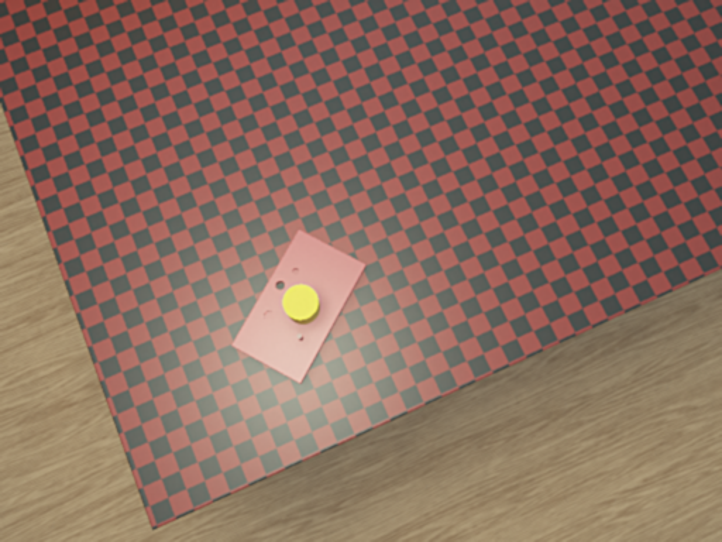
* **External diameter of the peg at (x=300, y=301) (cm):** 3.9 cm
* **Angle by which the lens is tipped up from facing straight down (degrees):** 13 deg
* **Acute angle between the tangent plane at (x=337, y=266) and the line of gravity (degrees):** 90 deg
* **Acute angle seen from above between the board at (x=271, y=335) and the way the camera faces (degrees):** 29 deg
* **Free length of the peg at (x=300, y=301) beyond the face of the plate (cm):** 3.7 cm
